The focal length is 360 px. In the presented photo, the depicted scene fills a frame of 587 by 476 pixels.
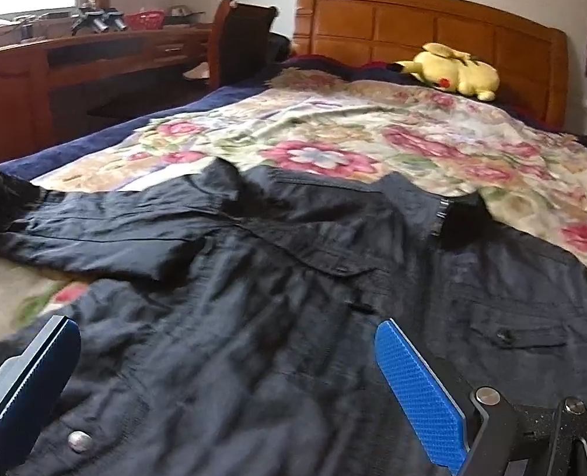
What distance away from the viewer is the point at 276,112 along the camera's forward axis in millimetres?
918

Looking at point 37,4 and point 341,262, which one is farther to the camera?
point 37,4

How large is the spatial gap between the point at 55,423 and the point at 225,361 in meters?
0.124

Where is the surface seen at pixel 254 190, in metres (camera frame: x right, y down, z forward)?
(-0.046, -0.057, 0.428)

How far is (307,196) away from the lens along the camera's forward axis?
0.442 meters

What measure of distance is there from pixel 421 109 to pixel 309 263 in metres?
1.061

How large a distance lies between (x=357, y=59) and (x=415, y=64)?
1.124ft

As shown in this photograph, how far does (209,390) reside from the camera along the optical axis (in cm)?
21.5

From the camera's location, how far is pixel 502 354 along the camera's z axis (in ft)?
0.883

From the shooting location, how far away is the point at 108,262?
30.4 cm

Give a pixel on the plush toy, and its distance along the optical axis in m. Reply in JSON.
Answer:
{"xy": [458, 74], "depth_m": 1.282}

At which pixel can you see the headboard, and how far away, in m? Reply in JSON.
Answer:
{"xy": [423, 25], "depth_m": 1.418}

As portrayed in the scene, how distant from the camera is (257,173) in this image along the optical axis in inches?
17.86

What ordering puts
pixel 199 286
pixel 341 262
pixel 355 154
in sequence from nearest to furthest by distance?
pixel 199 286 < pixel 341 262 < pixel 355 154

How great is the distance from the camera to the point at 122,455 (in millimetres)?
158

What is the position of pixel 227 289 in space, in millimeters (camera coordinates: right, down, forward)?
(-54, 43, 297)

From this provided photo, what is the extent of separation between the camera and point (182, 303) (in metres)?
0.285

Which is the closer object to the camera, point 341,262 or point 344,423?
point 344,423

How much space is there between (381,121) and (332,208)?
0.628 metres
